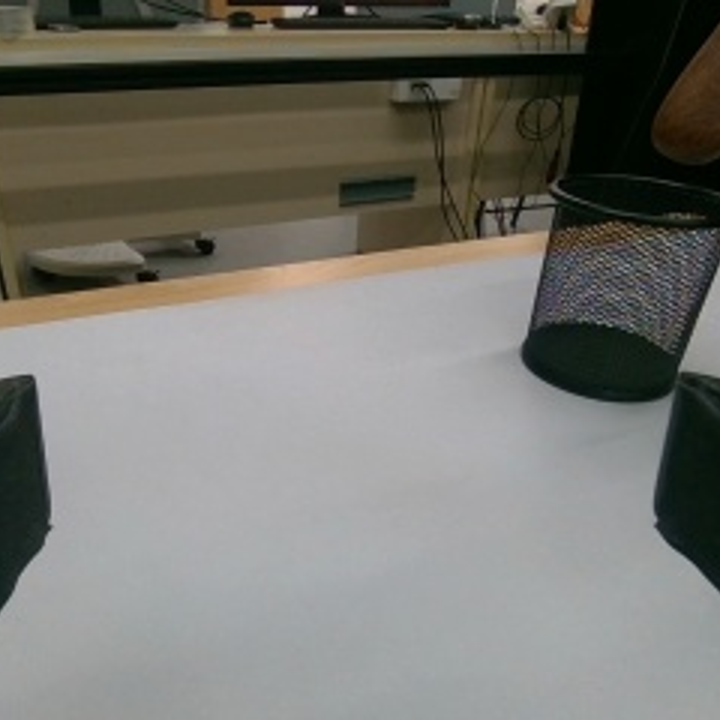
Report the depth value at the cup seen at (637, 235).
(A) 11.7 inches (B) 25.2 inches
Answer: (A)
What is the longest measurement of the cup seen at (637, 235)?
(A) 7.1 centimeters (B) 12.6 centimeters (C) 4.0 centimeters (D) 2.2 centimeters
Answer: (B)
